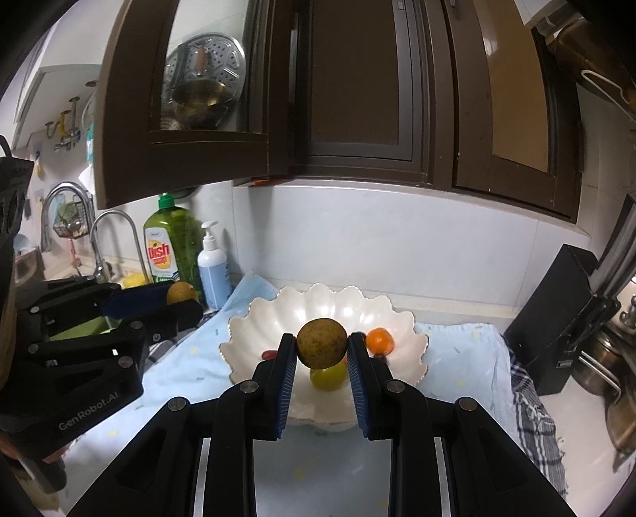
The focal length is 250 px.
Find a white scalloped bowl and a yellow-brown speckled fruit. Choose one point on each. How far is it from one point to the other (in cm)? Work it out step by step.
White scalloped bowl: pixel (257, 333), depth ≈ 37.9 cm
Yellow-brown speckled fruit: pixel (321, 338), depth ≈ 11.1 cm
Difference in the image plane ≈ 12.2 cm
Depth difference = 37.9 - 11.1 = 26.8 cm
Total distance = √(difference in the image plane² + depth difference²) = √(12.2² + 26.8²) = 29.4 cm
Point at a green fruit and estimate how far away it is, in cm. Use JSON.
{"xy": [328, 379], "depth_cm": 29.1}
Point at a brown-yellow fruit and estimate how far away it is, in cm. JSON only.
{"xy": [179, 291], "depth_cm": 13.6}
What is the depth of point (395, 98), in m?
0.421
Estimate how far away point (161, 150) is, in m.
0.207
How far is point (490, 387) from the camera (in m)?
0.286
